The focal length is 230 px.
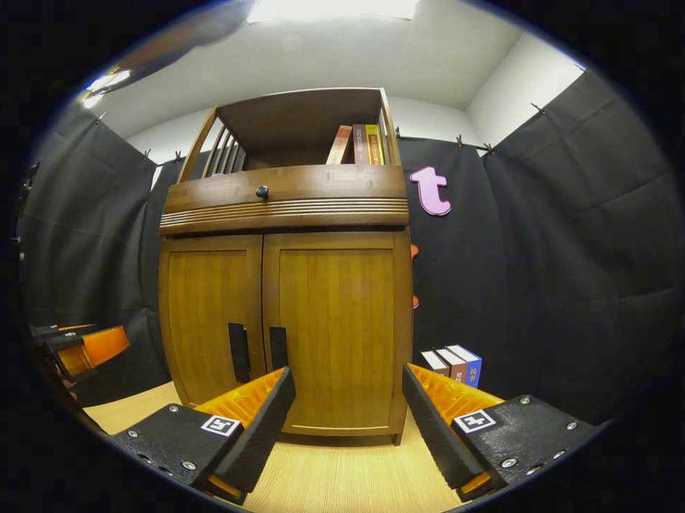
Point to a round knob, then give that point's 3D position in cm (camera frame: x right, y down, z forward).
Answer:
[262,191], at (-15.9, -15.0, 42.3)

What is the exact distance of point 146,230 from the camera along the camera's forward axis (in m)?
0.967

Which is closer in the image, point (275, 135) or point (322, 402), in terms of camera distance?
point (322, 402)

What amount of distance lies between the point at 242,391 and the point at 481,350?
1.090 meters

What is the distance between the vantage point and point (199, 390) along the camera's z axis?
1.260 feet

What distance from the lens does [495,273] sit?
0.899 m

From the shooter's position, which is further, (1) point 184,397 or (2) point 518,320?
(2) point 518,320

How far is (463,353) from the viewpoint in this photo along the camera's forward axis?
0.475 meters

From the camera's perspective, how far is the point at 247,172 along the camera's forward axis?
0.457m

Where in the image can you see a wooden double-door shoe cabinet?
(289, 300)

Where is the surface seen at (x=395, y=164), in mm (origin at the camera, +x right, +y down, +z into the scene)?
(124, -244, 486)

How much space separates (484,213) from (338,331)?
99.4 centimetres

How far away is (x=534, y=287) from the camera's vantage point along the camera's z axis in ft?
2.555

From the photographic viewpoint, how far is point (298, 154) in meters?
0.925

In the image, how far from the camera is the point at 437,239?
0.940 m

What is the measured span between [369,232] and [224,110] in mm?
763

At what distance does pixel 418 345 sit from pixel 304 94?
1.163 meters

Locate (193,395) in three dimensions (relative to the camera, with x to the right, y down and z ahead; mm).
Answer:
(-379, 399, 381)

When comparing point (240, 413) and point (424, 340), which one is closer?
point (240, 413)

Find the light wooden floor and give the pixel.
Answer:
(339, 477)
